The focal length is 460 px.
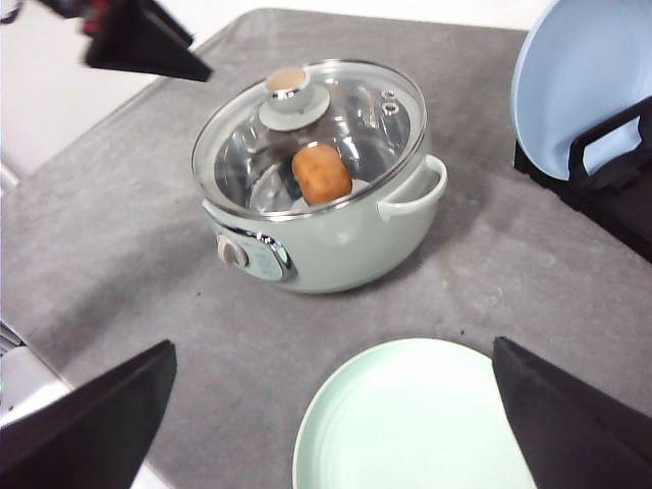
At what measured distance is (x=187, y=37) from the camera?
36.1 cm

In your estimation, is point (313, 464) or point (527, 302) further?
point (527, 302)

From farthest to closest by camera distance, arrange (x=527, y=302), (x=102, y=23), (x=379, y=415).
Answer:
(x=527, y=302)
(x=379, y=415)
(x=102, y=23)

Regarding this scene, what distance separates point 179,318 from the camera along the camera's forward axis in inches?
20.51

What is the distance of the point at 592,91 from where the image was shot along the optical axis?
0.48 m

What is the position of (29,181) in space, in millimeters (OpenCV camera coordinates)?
(-517, -104, 782)

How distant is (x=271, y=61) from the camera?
33.81 inches

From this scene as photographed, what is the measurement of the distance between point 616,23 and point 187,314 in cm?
54.1

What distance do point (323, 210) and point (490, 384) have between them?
0.20 metres

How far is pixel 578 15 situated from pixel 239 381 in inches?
18.82

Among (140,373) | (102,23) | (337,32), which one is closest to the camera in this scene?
(140,373)

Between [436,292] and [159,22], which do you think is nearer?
[159,22]

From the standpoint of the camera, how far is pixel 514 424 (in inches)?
4.40

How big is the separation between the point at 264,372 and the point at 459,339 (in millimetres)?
191

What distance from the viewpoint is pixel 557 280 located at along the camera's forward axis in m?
0.45

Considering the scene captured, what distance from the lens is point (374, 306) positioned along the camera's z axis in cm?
47.3

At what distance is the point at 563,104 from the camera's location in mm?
479

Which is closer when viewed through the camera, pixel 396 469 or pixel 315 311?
pixel 396 469

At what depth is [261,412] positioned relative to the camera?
1.409ft

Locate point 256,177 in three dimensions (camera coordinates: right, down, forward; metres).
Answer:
(-0.093, -0.077, 0.542)

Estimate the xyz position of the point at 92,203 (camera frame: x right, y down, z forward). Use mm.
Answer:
(-367, -60, 701)

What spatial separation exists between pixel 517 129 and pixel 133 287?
46.9 centimetres

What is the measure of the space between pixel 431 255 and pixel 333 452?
0.22m
